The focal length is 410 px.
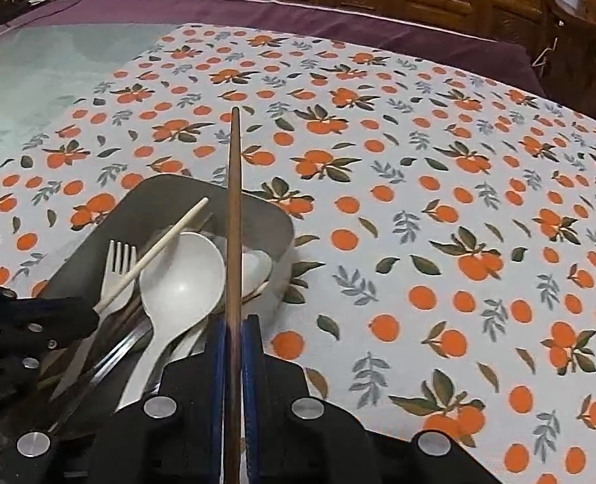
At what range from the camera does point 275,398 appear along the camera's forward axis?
0.09 metres

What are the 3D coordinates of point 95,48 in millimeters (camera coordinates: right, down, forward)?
(-349, -347, 597)

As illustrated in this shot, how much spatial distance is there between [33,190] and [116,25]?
520mm

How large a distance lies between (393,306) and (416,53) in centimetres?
80.4

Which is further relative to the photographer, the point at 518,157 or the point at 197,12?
the point at 197,12

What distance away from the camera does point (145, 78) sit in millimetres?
502

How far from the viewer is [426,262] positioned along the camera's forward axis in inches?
12.30

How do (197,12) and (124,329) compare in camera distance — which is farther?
(197,12)

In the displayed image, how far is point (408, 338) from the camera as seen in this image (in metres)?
0.27

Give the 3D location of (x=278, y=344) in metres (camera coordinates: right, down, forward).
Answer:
(-0.012, 0.067, 0.260)

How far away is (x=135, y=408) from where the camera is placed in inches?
2.91

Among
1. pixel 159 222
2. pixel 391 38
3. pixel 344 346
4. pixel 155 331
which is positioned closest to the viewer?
pixel 155 331

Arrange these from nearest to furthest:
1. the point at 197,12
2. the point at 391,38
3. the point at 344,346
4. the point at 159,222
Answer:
the point at 344,346
the point at 159,222
the point at 391,38
the point at 197,12

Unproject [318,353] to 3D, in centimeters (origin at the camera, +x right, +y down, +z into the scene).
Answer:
(1.5, 7.2, 25.8)

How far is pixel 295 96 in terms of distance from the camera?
0.47 m

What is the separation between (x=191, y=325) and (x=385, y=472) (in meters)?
0.18

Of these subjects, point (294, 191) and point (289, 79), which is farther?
point (289, 79)

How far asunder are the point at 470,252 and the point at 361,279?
104 millimetres

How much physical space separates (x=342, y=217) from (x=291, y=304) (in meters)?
0.10

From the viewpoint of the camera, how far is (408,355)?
25.9cm

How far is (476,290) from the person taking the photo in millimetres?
297

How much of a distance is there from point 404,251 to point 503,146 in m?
0.23

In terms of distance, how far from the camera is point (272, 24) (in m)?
0.95
